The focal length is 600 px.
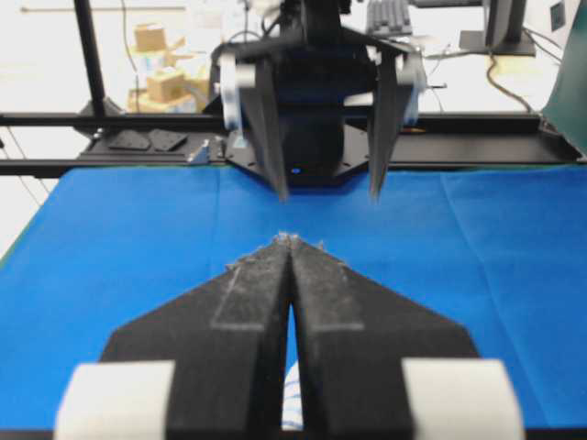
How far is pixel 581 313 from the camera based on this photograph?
55.4 cm

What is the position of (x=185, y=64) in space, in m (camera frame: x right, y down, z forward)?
(-0.518, -0.822, 2.971)

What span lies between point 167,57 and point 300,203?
2542 millimetres

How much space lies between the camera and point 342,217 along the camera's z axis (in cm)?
69.3

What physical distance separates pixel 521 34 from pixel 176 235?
118.1cm

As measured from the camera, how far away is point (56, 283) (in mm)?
584

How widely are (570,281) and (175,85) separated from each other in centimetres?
245.3

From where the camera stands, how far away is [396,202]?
2.370 feet

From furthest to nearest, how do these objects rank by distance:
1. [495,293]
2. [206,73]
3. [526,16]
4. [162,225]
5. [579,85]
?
[206,73]
[526,16]
[579,85]
[162,225]
[495,293]

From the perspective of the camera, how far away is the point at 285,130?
0.742 metres

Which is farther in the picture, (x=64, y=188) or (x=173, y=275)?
(x=64, y=188)

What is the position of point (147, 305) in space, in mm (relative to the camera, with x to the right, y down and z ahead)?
(-133, 72, 559)

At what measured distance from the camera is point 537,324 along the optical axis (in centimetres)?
54.1

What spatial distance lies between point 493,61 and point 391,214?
81.5 cm

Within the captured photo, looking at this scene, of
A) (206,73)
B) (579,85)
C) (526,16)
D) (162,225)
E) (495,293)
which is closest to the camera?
(495,293)

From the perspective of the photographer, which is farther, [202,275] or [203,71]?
[203,71]

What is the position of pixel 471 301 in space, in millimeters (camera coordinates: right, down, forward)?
(174, 68, 568)

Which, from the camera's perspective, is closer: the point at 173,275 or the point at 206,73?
the point at 173,275

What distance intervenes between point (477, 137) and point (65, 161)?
0.596 m

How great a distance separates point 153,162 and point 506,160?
1.589ft

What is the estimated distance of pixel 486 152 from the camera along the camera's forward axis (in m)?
0.863

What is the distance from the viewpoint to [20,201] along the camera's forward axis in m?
0.781

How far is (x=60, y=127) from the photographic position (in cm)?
93.1
